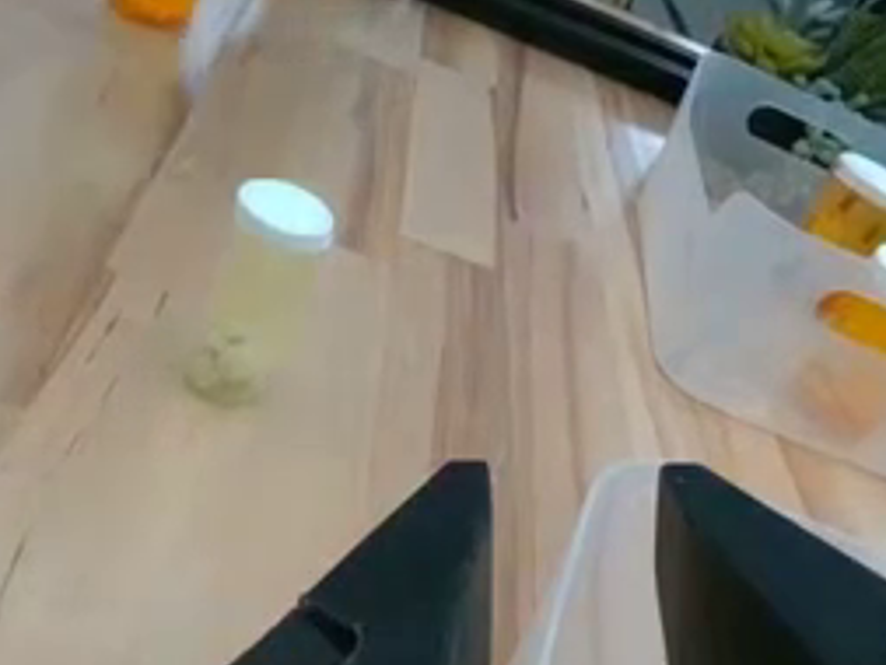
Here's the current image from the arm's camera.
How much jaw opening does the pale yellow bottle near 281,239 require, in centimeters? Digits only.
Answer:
2.6
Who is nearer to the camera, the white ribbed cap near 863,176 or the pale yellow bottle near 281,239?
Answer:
pale yellow bottle
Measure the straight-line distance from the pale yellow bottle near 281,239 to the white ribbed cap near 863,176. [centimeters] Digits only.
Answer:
32.9
